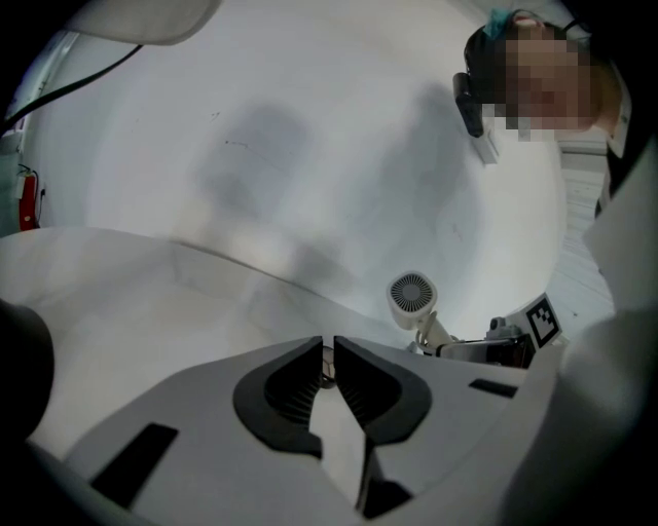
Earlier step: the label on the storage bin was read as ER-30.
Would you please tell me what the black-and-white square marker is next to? It is to the right of the white object with the round grille.
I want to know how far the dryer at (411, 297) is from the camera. 200 mm
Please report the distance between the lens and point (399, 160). 260 mm
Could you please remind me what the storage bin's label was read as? ER-30
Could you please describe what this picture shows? A wide-angle view past a gripper's black jaws shows pale surfaces, a white object with a round grille, a black-and-white square marker, and a person with a blurred face in the top right.
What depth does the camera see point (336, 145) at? 239 mm
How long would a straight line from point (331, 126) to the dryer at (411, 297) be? 313 mm
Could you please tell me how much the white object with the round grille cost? The photo can't show its price.
